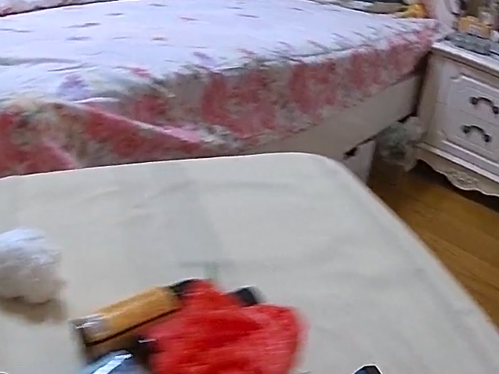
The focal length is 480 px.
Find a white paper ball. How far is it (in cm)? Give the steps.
Location: (22, 260)
Edge pixels: (20, 228), (20, 298)
Span in pixels = 298 - 228 = 70 px
Actual span ~ 4.0 cm
Depth = focal length * actual span / span in pixels = 480 * 4.0 / 70 = 27.4 cm
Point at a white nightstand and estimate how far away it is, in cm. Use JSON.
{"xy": [488, 115], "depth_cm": 146.4}
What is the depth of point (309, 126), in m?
1.08
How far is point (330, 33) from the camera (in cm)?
115.9
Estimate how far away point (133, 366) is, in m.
0.23
